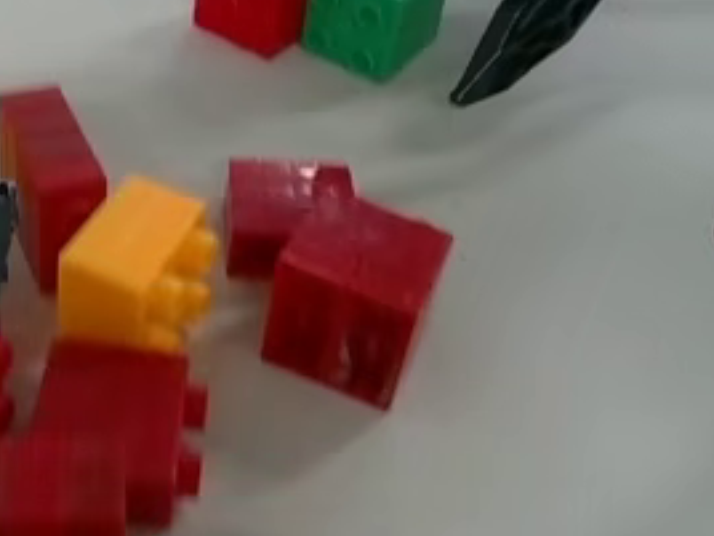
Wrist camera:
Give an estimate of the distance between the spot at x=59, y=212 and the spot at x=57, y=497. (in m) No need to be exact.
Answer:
0.08
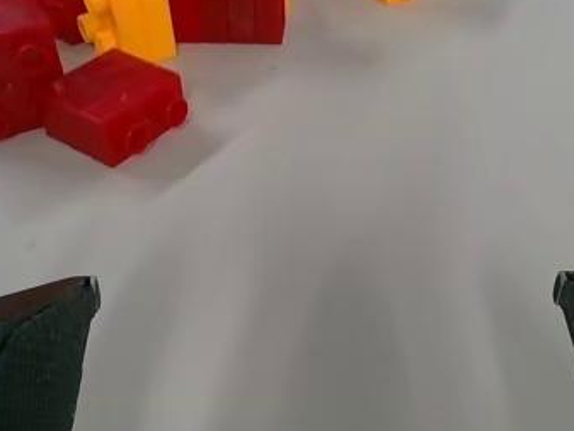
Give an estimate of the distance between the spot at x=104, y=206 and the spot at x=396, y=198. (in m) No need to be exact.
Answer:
0.08
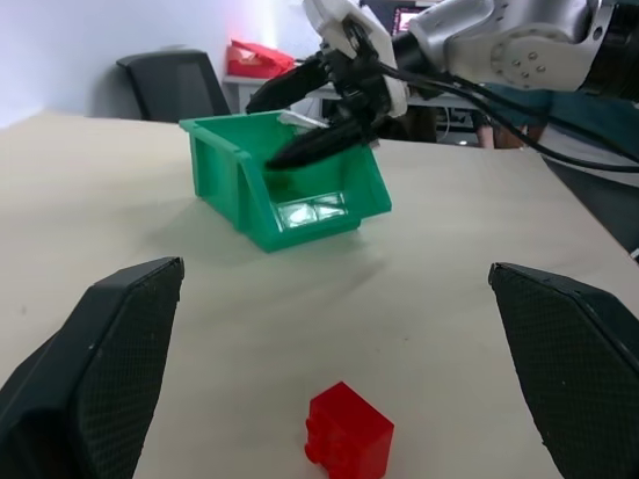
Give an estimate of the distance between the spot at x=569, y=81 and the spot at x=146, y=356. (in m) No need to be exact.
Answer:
0.36
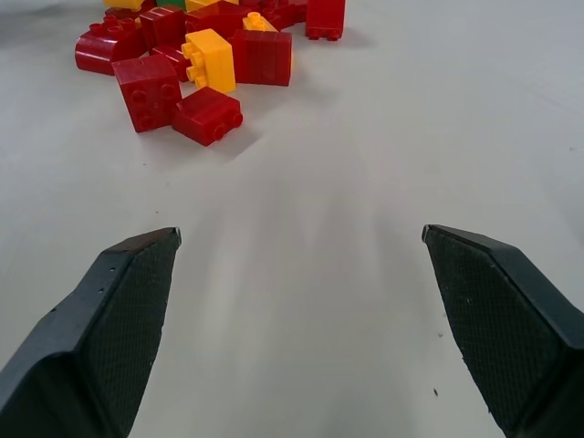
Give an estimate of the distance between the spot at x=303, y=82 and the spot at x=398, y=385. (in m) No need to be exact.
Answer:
0.20
